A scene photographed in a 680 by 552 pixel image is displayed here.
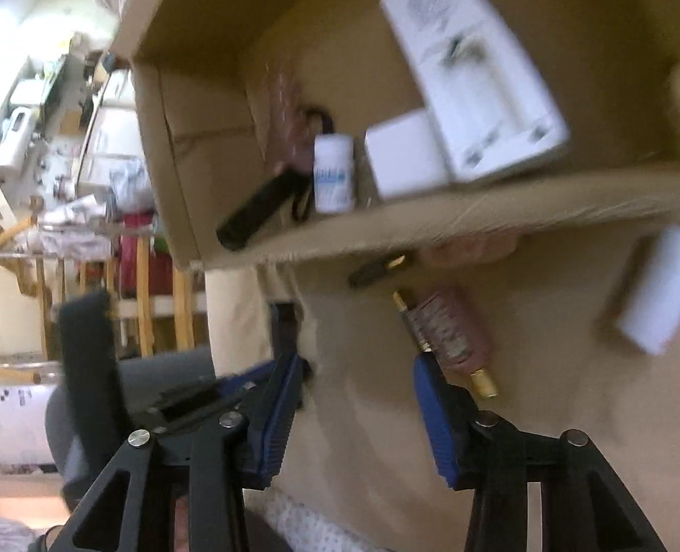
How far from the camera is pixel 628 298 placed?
0.296ft

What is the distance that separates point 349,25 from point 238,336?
11.67 inches

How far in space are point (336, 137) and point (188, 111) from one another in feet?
0.422

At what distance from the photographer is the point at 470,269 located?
0.146 m

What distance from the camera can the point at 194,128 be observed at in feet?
0.681

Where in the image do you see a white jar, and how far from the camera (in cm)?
(332, 174), 18.4 cm

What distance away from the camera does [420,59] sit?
0.109 m

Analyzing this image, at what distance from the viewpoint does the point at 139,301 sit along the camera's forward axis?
1.495 m

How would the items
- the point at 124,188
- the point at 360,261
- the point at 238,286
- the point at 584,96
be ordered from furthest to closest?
the point at 124,188
the point at 238,286
the point at 360,261
the point at 584,96

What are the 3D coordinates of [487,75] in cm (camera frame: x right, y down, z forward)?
(5.5, -7.8, 9.3)

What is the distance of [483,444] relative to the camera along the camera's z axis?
6.4 centimetres

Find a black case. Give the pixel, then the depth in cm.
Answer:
(258, 213), 18.9 cm

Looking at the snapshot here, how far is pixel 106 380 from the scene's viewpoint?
0.352 feet

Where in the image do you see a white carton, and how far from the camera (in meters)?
(473, 80), 0.098 meters

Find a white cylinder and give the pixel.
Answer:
[664, 297]

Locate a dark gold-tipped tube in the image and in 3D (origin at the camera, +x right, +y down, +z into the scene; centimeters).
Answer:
(378, 267), at (2.3, -0.5, 18.4)

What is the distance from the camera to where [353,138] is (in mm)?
187

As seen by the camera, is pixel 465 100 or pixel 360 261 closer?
pixel 465 100

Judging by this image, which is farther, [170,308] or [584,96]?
[170,308]

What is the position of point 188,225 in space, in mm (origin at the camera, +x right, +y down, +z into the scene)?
(-109, -36, 206)

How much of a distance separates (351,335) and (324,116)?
149mm

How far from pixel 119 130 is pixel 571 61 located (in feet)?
9.529
